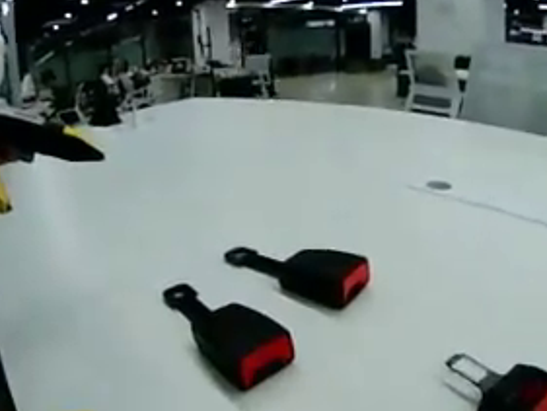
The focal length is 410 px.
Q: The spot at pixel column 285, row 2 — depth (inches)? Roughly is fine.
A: Looks like 233 in.
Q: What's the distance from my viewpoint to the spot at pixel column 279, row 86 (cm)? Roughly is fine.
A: 562 cm, roughly.
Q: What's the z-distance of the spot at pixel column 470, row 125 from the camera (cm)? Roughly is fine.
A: Around 103 cm.
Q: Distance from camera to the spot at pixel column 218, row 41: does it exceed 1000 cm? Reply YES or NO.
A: NO
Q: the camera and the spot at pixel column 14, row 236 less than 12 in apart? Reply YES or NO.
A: NO
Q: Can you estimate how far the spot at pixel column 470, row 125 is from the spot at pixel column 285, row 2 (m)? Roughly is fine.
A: roughly 5.72 m
